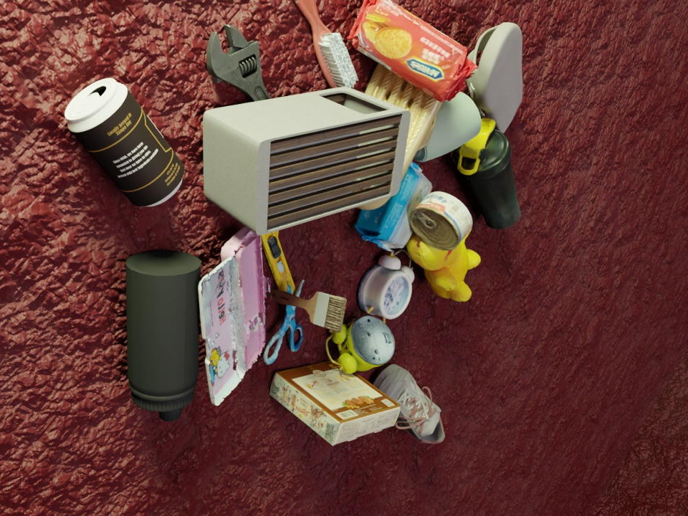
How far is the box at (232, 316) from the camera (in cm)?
84.6
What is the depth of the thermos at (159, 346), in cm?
79.2
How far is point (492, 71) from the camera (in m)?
1.05
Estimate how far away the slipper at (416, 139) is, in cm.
95.3
